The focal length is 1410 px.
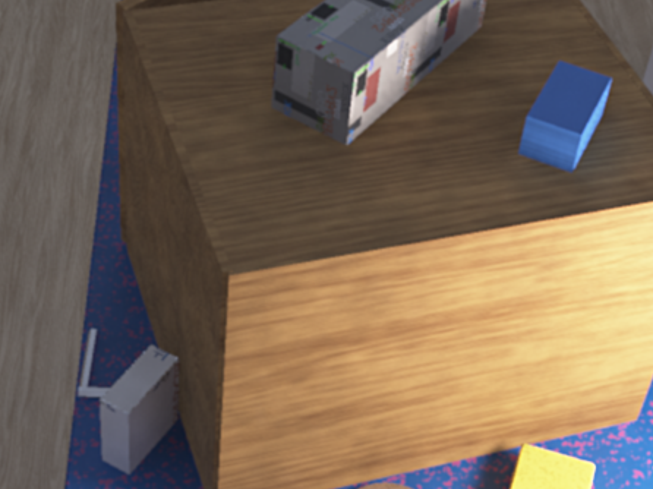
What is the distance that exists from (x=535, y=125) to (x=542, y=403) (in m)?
0.27

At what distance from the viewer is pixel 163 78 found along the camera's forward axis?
1.12 m

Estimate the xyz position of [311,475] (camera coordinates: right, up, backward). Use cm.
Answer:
(-1.3, -19.1, -116.9)

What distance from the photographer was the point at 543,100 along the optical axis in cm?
108.2

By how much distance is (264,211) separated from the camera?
1.02 m

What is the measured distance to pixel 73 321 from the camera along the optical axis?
2381 mm

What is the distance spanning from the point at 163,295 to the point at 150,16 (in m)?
0.24

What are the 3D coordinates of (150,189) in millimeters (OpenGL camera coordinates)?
(-149, 46, -1197)

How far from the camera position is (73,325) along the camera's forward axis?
237.3cm

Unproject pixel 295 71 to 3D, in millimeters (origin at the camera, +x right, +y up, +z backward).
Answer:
(-24, 131, -1068)

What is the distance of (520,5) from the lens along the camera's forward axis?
1242 mm

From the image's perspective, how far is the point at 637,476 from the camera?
122.9cm

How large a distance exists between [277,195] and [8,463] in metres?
1.27

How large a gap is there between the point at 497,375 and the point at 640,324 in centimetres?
13.0

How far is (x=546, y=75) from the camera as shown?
3.837 feet

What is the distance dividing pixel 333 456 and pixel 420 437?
7.8 centimetres

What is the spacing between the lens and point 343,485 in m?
1.20
